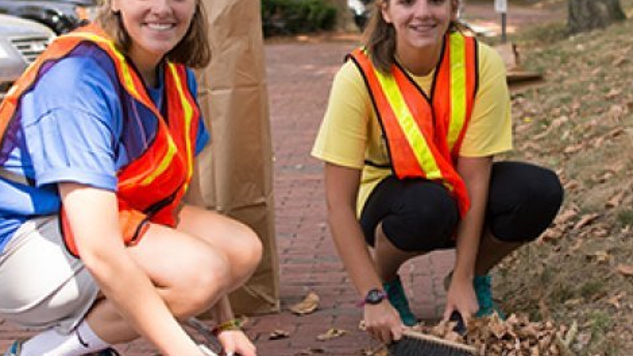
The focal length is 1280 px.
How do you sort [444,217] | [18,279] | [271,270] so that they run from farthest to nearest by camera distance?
[271,270]
[444,217]
[18,279]

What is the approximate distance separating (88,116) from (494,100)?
5.28 ft

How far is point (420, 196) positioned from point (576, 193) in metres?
2.42

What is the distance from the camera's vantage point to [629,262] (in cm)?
484

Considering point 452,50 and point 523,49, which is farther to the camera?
point 523,49

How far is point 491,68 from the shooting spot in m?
4.41

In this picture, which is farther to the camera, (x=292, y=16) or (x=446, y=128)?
(x=292, y=16)

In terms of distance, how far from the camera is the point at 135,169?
3525 millimetres

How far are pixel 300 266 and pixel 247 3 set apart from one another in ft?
5.30

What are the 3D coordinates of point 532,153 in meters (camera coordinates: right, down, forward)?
(1.37, -0.16, 8.14)

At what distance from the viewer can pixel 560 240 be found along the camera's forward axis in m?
5.60

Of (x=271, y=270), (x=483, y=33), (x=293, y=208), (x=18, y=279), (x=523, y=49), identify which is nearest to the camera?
(x=18, y=279)

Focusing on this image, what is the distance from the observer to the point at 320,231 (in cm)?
676

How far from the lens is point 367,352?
440 centimetres

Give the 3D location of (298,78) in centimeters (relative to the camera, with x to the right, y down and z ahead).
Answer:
(-22, -126, 1619)

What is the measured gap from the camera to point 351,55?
439 centimetres

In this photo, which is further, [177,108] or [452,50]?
[452,50]

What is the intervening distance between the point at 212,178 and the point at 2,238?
140 centimetres

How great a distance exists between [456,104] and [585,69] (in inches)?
306

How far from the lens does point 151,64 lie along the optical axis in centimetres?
363

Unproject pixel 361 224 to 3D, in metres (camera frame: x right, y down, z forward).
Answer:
(0.16, 0.17, 4.55)

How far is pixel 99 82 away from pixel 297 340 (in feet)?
5.43

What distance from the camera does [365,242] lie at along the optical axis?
433 cm
